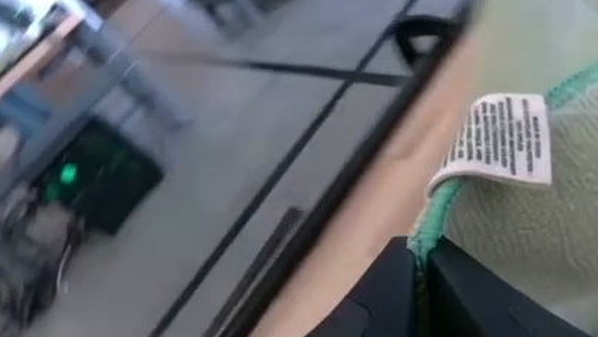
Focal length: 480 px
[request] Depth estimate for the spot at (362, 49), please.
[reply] about 235.8 cm
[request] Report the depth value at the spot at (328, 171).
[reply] about 193.5 cm
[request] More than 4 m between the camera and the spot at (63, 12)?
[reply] no
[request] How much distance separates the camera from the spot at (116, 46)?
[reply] about 289.9 cm
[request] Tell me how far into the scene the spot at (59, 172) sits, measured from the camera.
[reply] about 255.4 cm
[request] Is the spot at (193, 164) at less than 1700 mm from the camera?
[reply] no
